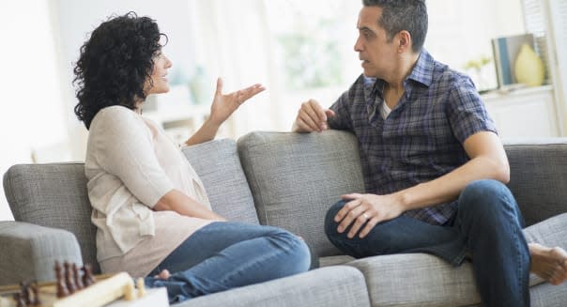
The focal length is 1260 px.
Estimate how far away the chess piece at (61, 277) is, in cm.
238.1
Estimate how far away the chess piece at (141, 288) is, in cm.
249.8
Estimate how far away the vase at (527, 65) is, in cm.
490.4
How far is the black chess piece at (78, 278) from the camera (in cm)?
242.4
